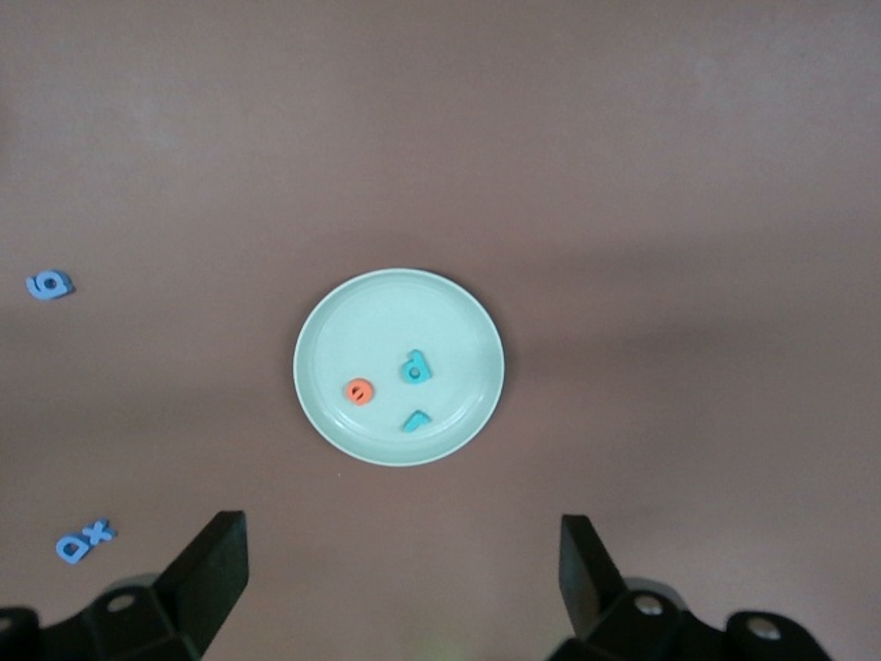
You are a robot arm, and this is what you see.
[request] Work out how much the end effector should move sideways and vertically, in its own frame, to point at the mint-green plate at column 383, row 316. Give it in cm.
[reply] 4.3 left / 3.5 up
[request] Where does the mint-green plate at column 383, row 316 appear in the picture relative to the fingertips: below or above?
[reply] above
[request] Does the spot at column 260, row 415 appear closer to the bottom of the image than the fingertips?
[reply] no
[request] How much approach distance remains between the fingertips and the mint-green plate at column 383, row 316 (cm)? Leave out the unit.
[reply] 35.1
